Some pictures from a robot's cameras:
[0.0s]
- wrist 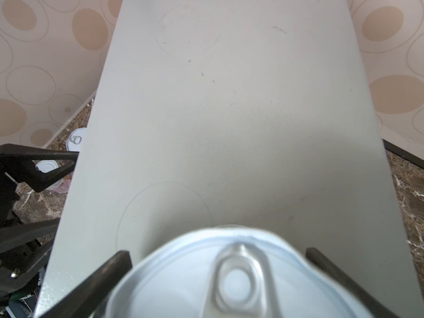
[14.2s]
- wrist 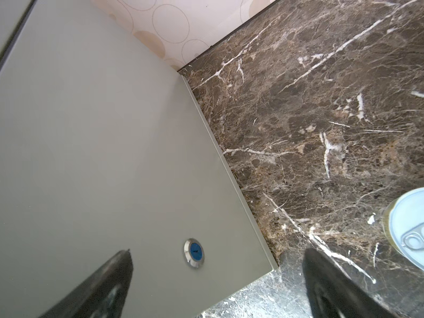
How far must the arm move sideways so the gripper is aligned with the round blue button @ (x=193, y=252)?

Left 2.0 cm

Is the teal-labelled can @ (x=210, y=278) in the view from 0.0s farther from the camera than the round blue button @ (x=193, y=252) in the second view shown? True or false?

False

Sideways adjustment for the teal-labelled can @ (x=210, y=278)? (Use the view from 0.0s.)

Left 0.2 cm

